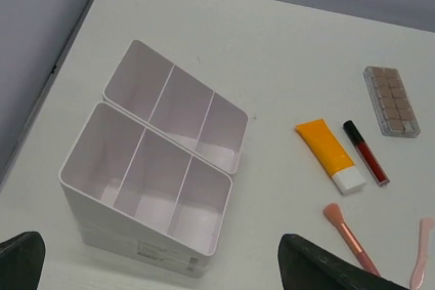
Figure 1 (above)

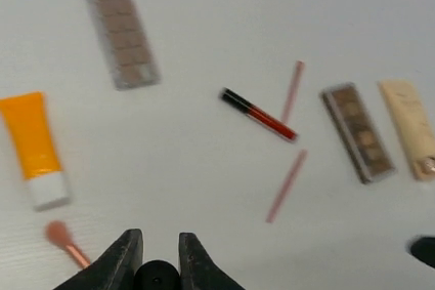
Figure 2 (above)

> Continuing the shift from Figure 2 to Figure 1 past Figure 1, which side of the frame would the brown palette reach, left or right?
Right.
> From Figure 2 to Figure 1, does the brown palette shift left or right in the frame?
Right.
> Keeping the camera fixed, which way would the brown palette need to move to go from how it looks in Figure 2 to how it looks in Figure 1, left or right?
Right.
